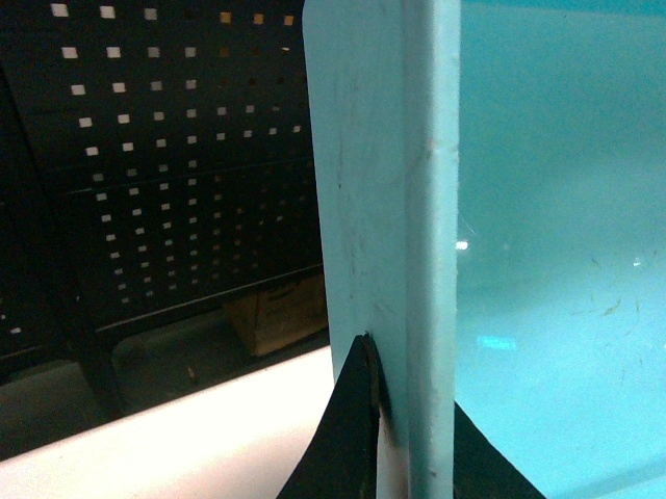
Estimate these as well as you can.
The vector from the surface at (45, 166) to the surface at (416, 381) has a length of 555 millimetres.
Out of the surface at (478, 298) and the surface at (136, 301), closest to the camera is the surface at (478, 298).
Of the surface at (544, 274) and the surface at (74, 285), the shallower in depth is the surface at (544, 274).
From the camera's viewpoint, the closer of the surface at (564, 16) and the surface at (45, 166) is the surface at (564, 16).
The surface at (564, 16) and the surface at (544, 274) sit about 105 millimetres from each other.
The surface at (416, 381) has a depth from the camera of 65 millimetres.
